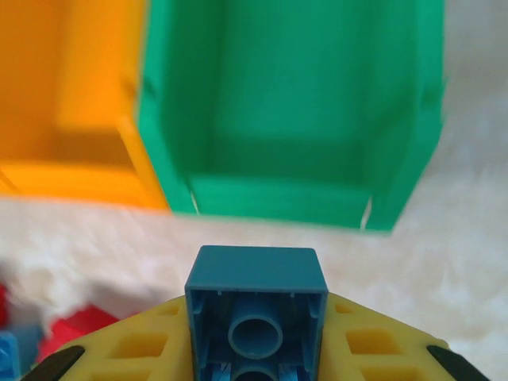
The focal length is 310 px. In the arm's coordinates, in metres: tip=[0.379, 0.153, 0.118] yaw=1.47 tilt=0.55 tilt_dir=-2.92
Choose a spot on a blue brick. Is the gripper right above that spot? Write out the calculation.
Blue brick: at (256, 306)
Going straight down, the gripper lands at: (256, 311)
Gap right in the image ≈ 0.004 m
Gap up in the image ≈ 0.007 m
Image right, in the arm's axes = (cos(yaw), sin(yaw)) = (cos(1.47), sin(1.47)) = (0.101, 0.995)
Image up, in the arm's axes = (-sin(yaw), cos(yaw)) = (-0.995, 0.101)
Move = gap right × image right + gap up × image up = 0.004 × (0.101, 0.995) + 0.007 × (-0.995, 0.101) = (-0.007, 0.005) m
Goal = tip + move = (0.379, 0.153) + (-0.007, 0.005) = (0.372, 0.158) m
Length of the move = √((-0.007)² + 0.005²) = 0.009 m
Lined up (within 0.02 m)? 0.009 < 0.02, so yes
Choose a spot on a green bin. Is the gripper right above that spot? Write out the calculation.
Green bin: at (278, 198)
Going straight down, the gripper lands at: (256, 311)
Gap right in the image ≈ -0.001 m
Gap up in the image ≈ 0.037 m
Image right, in the arm's axes = (cos(yaw), sin(yaw)) = (cos(1.47), sin(1.47)) = (0.101, 0.995)
Image up, in the arm's axes = (-sin(yaw), cos(yaw)) = (-0.995, 0.101)
Move = gap right × image right + gap up × image up = -0.001 × (0.101, 0.995) + 0.037 × (-0.995, 0.101) = (-0.037, 0.003) m
Goal = tip + move = (0.379, 0.153) + (-0.037, 0.003) = (0.342, 0.156) m
Length of the move = √((-0.037)² + 0.003²) = 0.037 m
Lined up (within 0.02 m)? 0.037 ≥ 0.02, so no
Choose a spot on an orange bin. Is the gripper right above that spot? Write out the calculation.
Orange bin: at (71, 178)
Going straight down, the gripper lands at: (256, 311)
Gap right in the image ≈ -0.120 m
Gap up in the image ≈ 0.050 m
Image right, in the arm's axes = (cos(yaw), sin(yaw)) = (cos(1.47), sin(1.47)) = (0.101, 0.995)
Image up, in the arm's axes = (-sin(yaw), cos(yaw)) = (-0.995, 0.101)
Move = gap right × image right + gap up × image up = -0.120 × (0.101, 0.995) + 0.050 × (-0.995, 0.101) = (-0.062, -0.114) m
Goal = tip + move = (0.379, 0.153) + (-0.062, -0.114) = (0.317, 0.039) m
Length of the move = √((-0.062)² + (-0.114)²) = 0.130 m
Lined up (within 0.02 m)? 0.130 ≥ 0.02, so no
